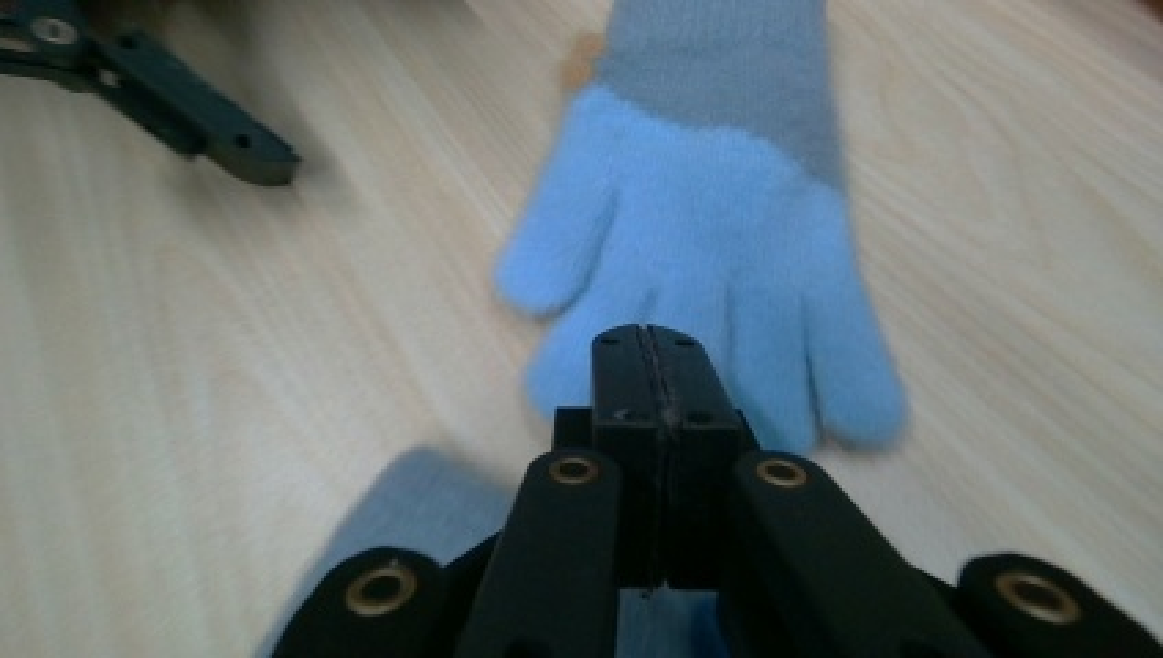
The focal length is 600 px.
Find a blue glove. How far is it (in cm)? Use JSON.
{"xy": [700, 234], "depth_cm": 13.0}
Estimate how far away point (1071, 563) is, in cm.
10.8
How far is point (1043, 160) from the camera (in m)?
0.143
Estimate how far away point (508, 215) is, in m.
0.148
